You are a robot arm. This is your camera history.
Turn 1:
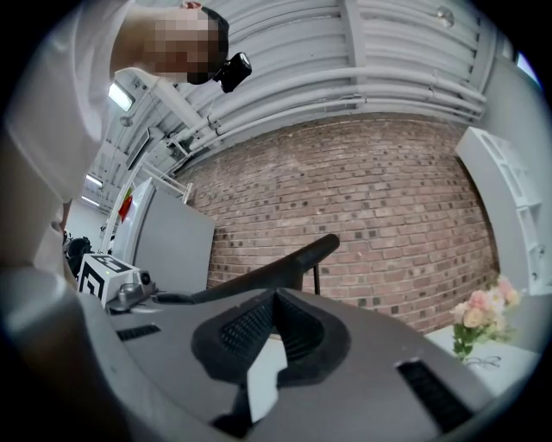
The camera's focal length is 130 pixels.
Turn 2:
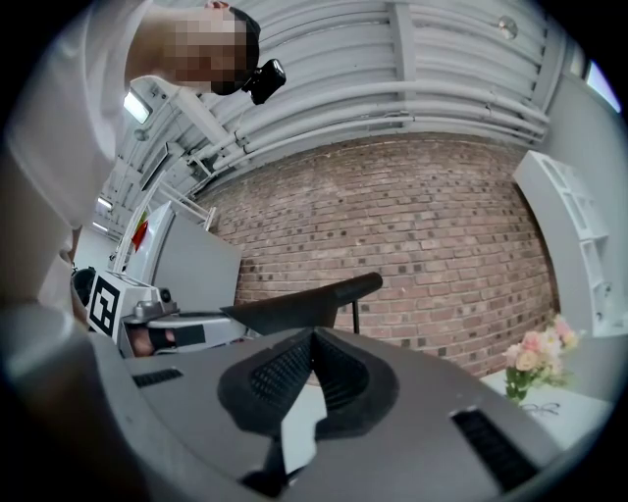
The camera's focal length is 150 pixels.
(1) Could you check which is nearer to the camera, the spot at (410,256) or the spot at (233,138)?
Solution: spot at (410,256)
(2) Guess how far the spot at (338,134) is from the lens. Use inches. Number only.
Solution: 48.4
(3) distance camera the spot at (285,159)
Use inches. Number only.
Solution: 52.8
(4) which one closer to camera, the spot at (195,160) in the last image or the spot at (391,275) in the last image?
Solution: spot at (391,275) in the last image
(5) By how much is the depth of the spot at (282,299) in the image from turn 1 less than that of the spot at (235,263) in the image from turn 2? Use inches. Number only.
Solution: 31.0
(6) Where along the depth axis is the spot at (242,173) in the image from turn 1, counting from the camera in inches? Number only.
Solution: 45.2
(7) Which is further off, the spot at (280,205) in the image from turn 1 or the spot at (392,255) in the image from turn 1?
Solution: spot at (280,205) in the image from turn 1
